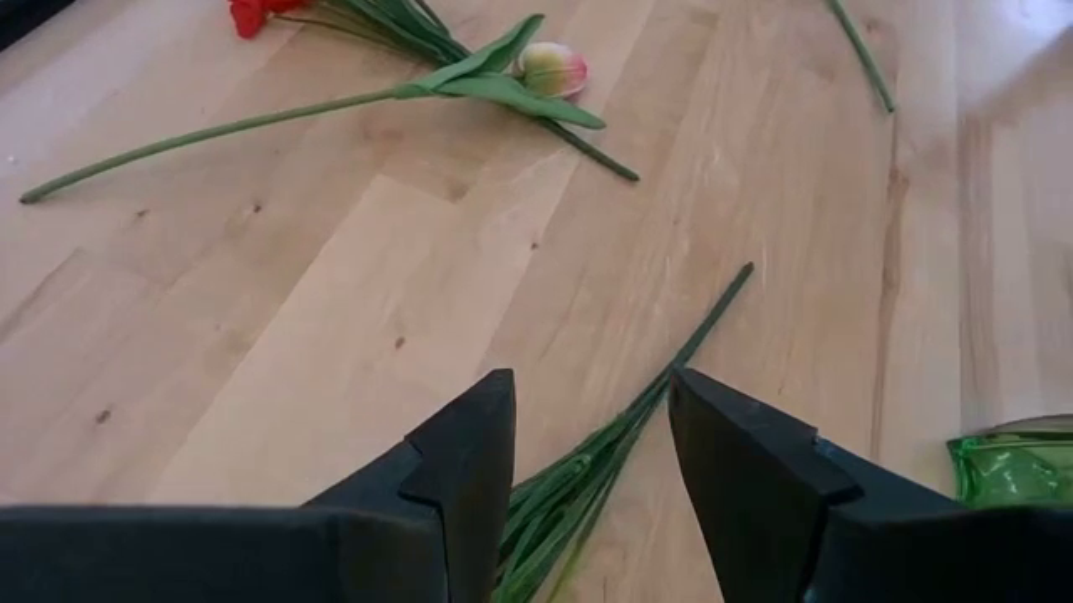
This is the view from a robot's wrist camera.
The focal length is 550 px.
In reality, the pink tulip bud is 3.0 cm wide.
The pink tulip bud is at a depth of 30.8 cm.
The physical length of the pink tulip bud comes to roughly 4.3 cm.
